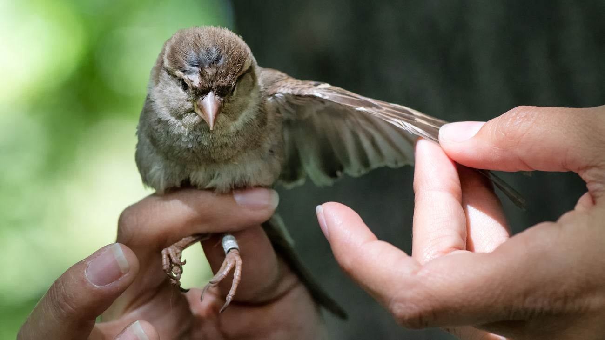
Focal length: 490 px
| depth to the point at (x=545, y=73) | 13.6 centimeters |
| depth to the small brown bird seen at (x=259, y=136) | 13.4 centimeters |
| depth to the point at (x=236, y=190) | 13.3 centimeters |
